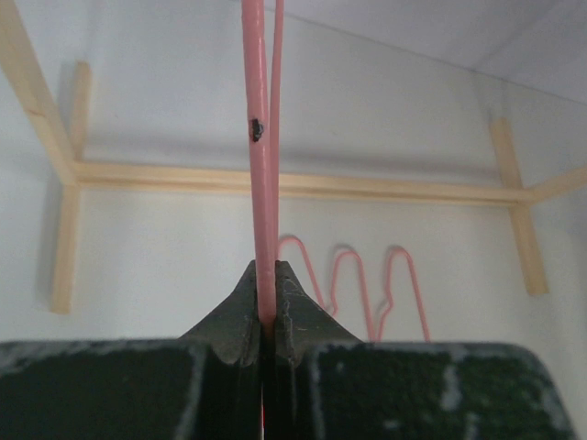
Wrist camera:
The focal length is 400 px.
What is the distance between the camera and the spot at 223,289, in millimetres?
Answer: I'd estimate 427 mm.
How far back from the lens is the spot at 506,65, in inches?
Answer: Around 25 in.
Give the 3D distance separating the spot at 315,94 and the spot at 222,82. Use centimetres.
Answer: Just about 13 cm.
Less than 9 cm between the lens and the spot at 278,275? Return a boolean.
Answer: False
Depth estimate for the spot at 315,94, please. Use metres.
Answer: Looks like 0.54 m.
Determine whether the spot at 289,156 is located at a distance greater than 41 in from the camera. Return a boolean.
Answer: False
